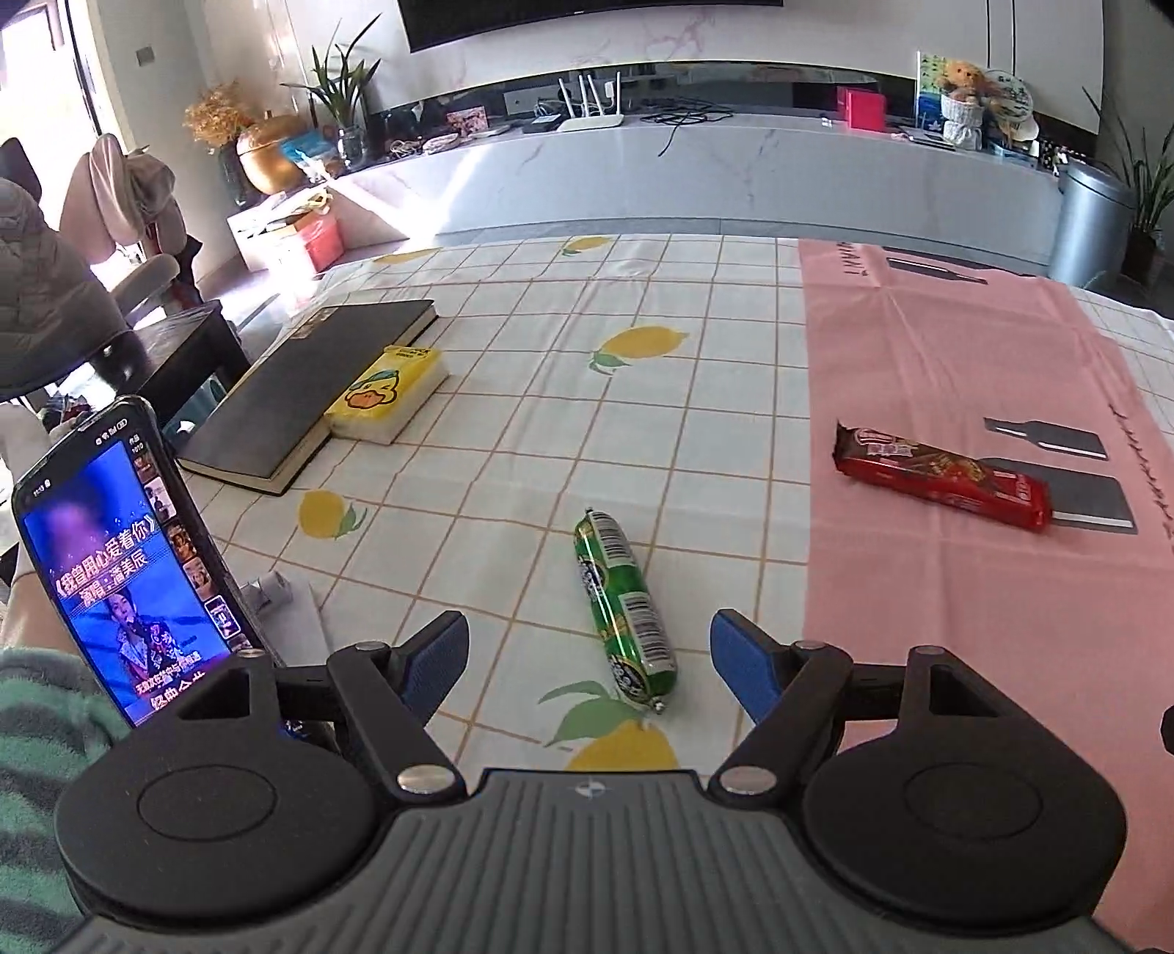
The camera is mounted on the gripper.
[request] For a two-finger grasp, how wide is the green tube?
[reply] 2.3cm.
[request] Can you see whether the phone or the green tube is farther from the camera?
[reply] The green tube.
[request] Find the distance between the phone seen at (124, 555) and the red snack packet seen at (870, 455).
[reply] 30.6cm.
